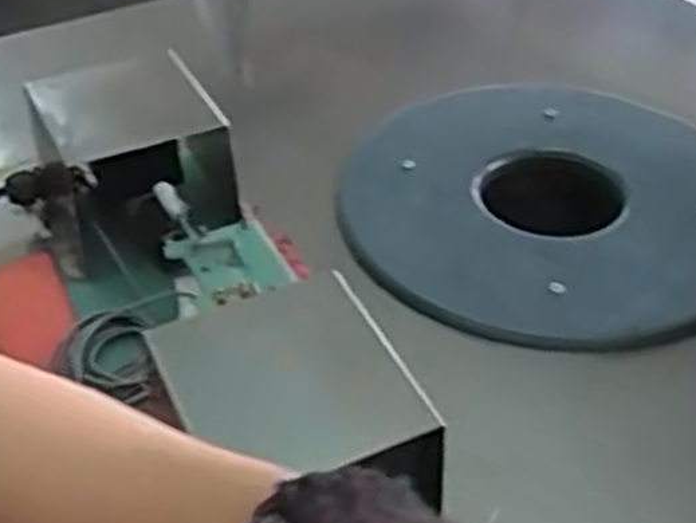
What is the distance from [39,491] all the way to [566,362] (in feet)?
1.31

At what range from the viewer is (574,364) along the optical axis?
2.056 feet

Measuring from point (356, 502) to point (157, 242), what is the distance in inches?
17.32

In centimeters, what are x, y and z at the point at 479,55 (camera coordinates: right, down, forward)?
(17.9, -28.0, 131.8)

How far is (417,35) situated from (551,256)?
0.75 metres

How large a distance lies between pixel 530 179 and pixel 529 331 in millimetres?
163

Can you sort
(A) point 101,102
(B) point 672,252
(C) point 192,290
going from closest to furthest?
(C) point 192,290, (B) point 672,252, (A) point 101,102

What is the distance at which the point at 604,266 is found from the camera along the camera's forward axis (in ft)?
2.16

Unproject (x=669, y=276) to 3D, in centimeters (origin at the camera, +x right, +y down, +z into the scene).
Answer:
(21.3, 1.0, 64.2)

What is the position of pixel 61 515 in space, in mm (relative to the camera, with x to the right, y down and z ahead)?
(-86, 76, 300)

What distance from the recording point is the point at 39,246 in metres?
0.68

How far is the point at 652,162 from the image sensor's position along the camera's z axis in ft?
2.48

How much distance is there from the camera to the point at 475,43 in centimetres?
131.6

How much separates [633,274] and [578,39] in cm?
68.9

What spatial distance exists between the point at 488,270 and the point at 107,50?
23.92 inches

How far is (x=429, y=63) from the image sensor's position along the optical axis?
1354 mm

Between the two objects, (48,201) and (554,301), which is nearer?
(554,301)

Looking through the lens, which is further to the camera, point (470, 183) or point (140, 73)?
point (140, 73)

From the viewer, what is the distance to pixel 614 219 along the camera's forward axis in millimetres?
711

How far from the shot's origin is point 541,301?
0.65m

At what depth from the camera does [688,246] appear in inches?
26.90

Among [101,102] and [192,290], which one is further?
[101,102]

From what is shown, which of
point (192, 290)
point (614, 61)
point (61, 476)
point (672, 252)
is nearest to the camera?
point (61, 476)
